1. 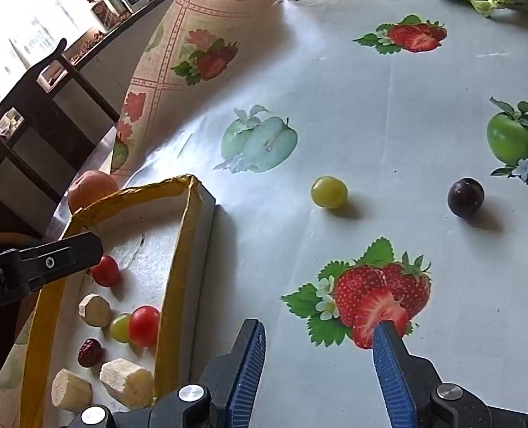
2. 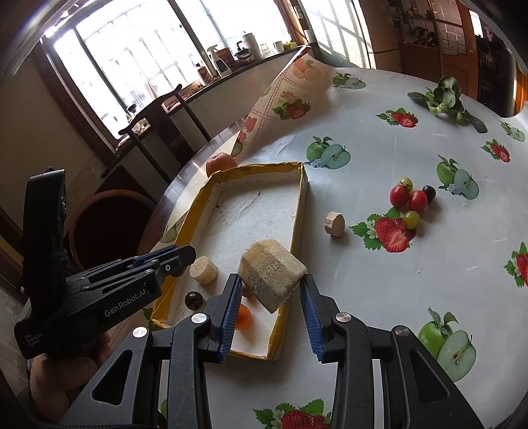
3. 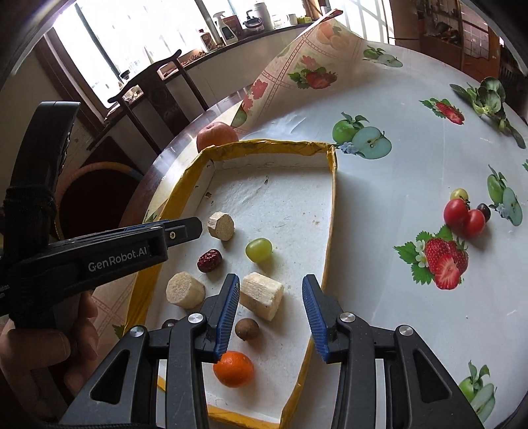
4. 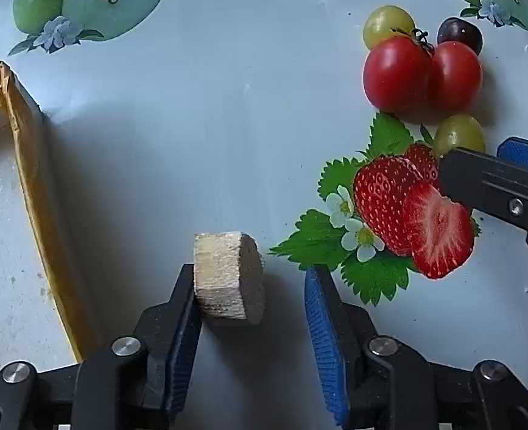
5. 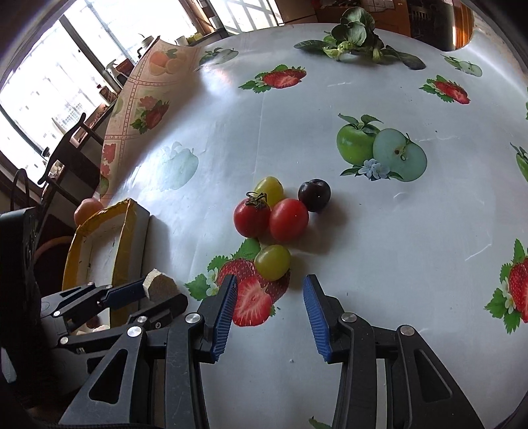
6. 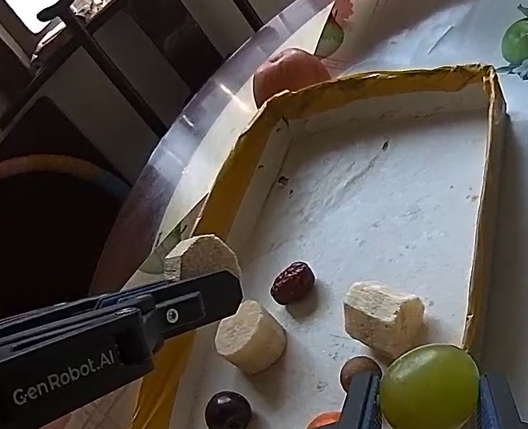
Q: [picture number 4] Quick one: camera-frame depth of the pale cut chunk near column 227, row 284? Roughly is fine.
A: The depth is 11 centimeters.
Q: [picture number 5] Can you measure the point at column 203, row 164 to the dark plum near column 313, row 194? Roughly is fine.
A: Straight line: 15 centimeters.
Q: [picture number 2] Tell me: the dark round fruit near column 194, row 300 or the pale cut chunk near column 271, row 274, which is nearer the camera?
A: The pale cut chunk is nearer.
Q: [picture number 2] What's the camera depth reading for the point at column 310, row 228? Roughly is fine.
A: It's roughly 29 centimeters from the lens.
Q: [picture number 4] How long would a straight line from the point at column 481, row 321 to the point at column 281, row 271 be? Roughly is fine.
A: Just about 9 centimeters.
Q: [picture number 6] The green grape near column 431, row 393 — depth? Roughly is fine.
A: Somewhere near 11 centimeters.
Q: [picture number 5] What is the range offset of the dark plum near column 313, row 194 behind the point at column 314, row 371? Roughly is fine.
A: The gap is 4 centimeters.
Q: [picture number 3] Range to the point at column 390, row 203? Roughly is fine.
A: The depth is 20 centimeters.
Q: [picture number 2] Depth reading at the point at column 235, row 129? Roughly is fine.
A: The camera is 69 centimeters from the point at column 235, row 129.
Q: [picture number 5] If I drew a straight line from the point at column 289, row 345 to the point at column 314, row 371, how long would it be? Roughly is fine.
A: Straight line: 3 centimeters.
